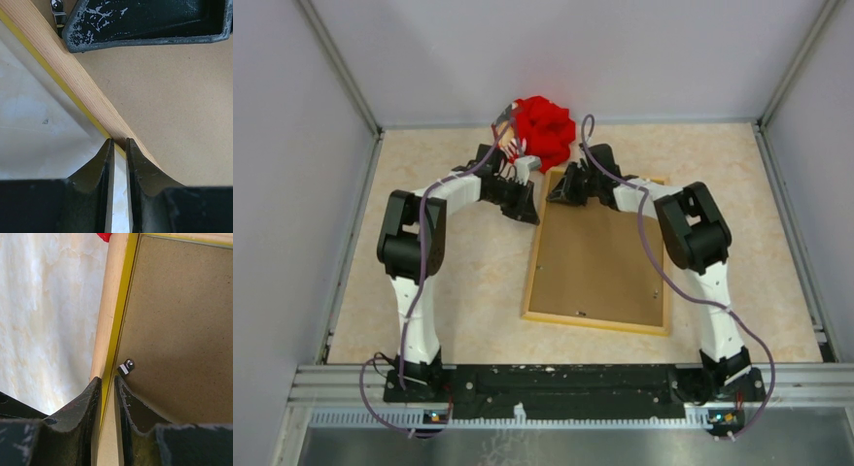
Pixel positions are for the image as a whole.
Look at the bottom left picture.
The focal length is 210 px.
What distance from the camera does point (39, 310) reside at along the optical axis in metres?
0.256

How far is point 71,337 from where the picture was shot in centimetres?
21.0

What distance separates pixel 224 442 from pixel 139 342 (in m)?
0.099

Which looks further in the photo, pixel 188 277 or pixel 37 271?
pixel 37 271

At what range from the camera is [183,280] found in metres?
0.101

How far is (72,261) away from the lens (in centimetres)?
18.4

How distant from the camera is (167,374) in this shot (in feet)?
0.389

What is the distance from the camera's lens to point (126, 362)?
0.462 feet

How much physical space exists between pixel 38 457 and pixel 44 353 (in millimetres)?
250

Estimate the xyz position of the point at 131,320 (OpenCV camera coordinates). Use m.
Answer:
(0.009, -0.018, 0.130)

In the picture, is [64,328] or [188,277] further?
[64,328]

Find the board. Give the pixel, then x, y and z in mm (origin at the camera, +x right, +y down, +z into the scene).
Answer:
[223,330], at (47, -8, 92)

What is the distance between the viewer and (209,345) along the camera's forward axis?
0.097 meters

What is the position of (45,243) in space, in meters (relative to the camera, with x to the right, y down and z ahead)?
(-0.072, -0.108, 0.213)

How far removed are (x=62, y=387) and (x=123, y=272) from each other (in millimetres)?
170

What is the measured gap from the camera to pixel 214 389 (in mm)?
100
